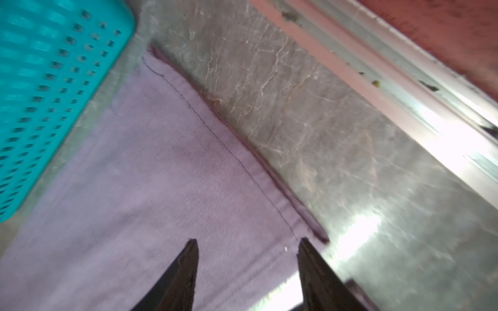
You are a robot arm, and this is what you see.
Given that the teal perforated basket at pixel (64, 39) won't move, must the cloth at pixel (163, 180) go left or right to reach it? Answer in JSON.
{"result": "left"}
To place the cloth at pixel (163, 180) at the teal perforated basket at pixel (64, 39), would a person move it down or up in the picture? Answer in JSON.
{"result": "up"}
